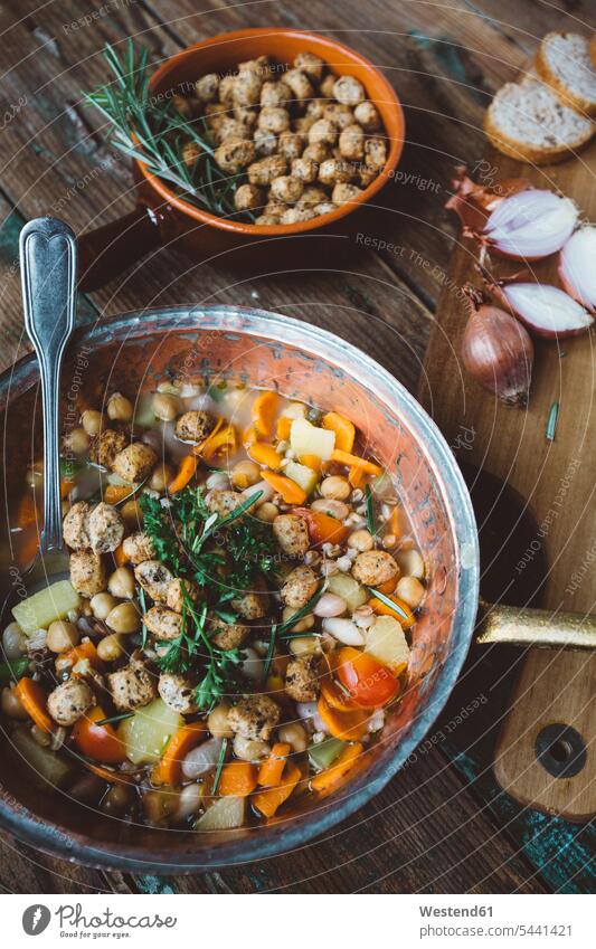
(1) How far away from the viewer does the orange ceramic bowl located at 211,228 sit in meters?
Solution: Around 0.570 m.
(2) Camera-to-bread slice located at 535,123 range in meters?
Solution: It's 0.622 m away.
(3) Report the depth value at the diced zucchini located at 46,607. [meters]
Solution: Approximately 0.531 m.
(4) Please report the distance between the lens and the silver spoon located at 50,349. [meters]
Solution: Estimated at 0.518 m.
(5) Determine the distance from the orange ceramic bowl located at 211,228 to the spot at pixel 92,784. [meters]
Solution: About 0.262 m.
